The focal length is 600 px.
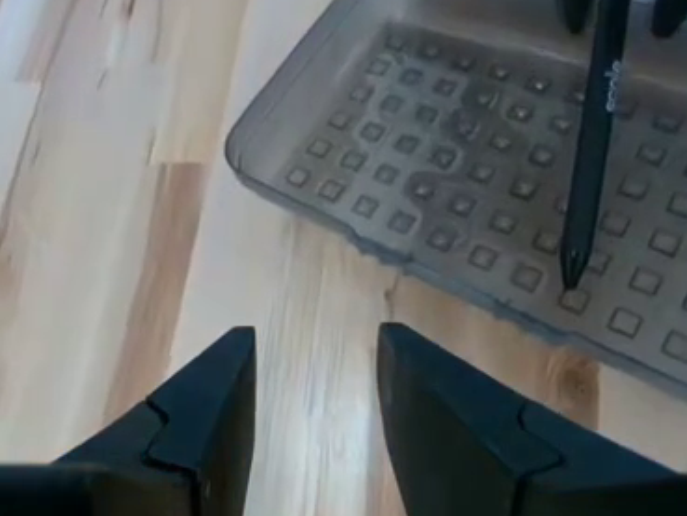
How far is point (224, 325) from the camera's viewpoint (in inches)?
10.67

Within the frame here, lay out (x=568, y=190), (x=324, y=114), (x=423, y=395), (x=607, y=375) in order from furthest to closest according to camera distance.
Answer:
(x=324, y=114) > (x=568, y=190) > (x=607, y=375) > (x=423, y=395)

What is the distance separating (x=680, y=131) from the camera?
0.25 metres

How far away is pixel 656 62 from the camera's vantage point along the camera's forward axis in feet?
0.87

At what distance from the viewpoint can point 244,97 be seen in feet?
1.02

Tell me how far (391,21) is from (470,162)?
3.50 inches

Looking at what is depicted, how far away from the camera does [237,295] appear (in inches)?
10.80

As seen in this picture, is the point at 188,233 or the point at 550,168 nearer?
the point at 550,168

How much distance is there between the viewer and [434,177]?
27.0 centimetres

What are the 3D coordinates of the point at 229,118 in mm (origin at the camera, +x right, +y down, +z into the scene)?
(-60, -73, 309)

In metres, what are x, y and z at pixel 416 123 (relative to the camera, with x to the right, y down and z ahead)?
(0.032, -0.061, 0.281)

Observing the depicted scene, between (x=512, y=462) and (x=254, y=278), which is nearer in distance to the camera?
(x=512, y=462)

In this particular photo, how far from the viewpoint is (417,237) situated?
26.2cm

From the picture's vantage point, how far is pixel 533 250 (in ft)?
0.82

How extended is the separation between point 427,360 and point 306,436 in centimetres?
16.9

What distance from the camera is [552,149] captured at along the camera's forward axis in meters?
0.26

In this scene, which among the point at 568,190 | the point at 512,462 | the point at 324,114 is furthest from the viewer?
the point at 324,114

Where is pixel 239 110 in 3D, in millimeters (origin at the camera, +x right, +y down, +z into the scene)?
(-55, -77, 309)

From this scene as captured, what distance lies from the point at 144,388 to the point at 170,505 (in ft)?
0.78

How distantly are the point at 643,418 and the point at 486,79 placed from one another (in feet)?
0.50

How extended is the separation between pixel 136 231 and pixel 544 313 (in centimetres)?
19.4

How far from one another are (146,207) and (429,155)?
5.65 inches
